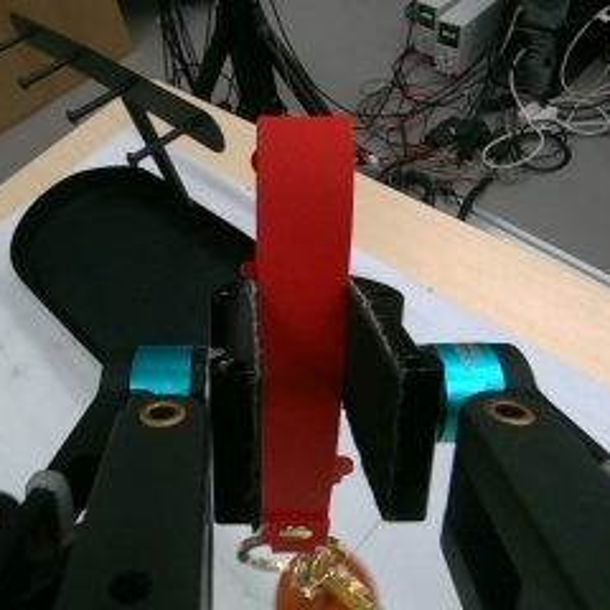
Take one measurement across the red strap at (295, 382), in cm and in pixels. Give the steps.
Physical size: about 8.5 cm
Edge pixels: (288, 550), (307, 119)
Size in the image = sqrt((307 - 288)^2 + (550 - 119)^2) = 431 px
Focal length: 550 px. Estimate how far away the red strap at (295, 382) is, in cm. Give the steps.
Depth = focal length * physical size / size in the image = 550 * 8.5 / 431 = 10.8 cm
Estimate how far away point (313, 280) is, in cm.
9.8
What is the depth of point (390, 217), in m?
0.492
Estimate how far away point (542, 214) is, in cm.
120.7
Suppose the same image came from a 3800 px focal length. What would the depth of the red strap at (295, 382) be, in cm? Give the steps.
Depth = focal length * physical size / size in the image = 3800 * 8.5 / 431 = 74.9 cm
